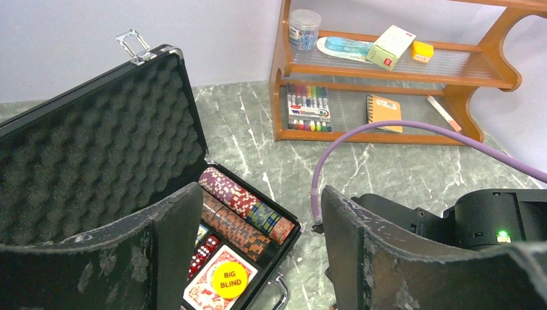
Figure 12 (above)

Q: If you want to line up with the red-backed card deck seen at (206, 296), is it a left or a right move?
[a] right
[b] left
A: [b] left
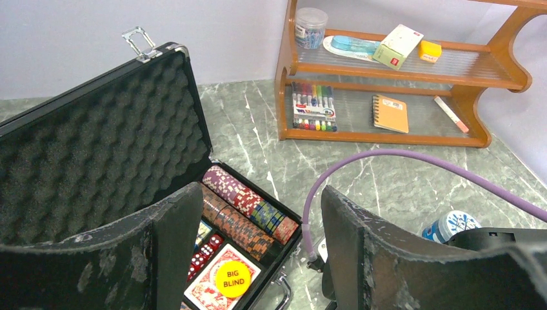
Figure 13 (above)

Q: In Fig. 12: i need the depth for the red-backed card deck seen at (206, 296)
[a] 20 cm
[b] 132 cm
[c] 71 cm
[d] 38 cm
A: [d] 38 cm
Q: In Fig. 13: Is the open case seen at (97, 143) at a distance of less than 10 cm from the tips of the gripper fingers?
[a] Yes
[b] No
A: [b] No
